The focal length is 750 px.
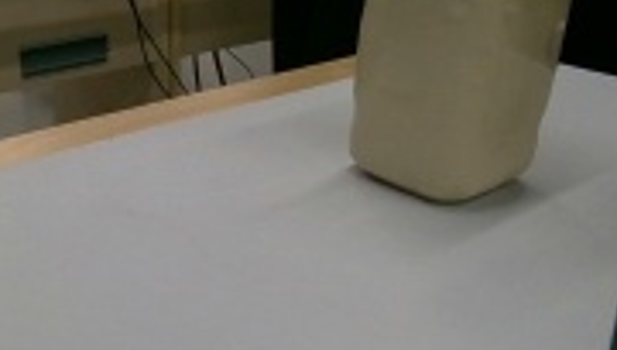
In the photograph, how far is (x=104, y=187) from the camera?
39.8 centimetres

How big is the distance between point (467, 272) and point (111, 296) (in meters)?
0.156

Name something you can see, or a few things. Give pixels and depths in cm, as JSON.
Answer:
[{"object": "cup", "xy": [457, 77], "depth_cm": 37.6}]

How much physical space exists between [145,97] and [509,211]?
141.4cm

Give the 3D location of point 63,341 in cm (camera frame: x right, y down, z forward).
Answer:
(-9.3, 6.3, 26.8)

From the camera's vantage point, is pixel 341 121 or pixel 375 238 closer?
pixel 375 238

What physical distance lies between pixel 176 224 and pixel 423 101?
13.6 cm

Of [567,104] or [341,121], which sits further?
[567,104]

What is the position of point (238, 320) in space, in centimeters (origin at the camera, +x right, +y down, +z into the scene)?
(-2.8, 5.8, 29.2)

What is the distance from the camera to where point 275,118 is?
0.522 metres

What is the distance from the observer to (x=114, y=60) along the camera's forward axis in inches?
64.16

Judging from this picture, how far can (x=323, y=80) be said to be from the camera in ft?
2.184

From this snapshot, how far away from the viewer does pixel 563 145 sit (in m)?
0.499

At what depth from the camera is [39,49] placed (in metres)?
1.499

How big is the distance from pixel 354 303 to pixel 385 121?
0.124 m

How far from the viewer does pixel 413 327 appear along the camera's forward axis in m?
0.299

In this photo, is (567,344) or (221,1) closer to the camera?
(567,344)

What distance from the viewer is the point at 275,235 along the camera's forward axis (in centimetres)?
36.2
